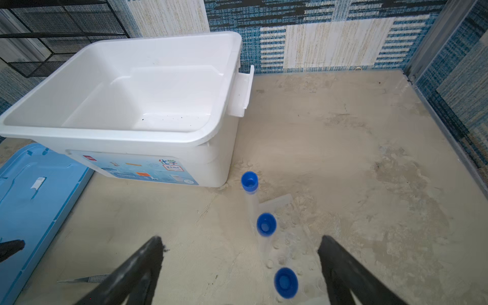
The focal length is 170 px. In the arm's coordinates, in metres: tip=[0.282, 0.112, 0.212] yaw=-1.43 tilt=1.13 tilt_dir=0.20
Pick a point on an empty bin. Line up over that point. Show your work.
Empty bin: at (105, 137)
Going straight down, the gripper lands at: (257, 275)
Offset right in the picture ≈ -0.156 m
Offset up in the picture ≈ 0.114 m
Picture right, in the arm's axes = (cos(yaw), sin(yaw)) = (cos(-1.43), sin(-1.43)) = (0.140, -0.990)
Picture up, in the arm's axes = (-sin(yaw), cos(yaw)) = (0.990, 0.140)
Move = offset right × picture right + offset up × picture up = -0.156 × (0.140, -0.990) + 0.114 × (0.990, 0.140) = (0.091, 0.170) m
Target = tip + move = (0.282, 0.112) + (0.091, 0.170) = (0.373, 0.282) m
Length of the move = √(0.091² + 0.170²) = 0.193 m
Lined up before the move (within 0.02 m)? 0.193 ≥ 0.02, so no
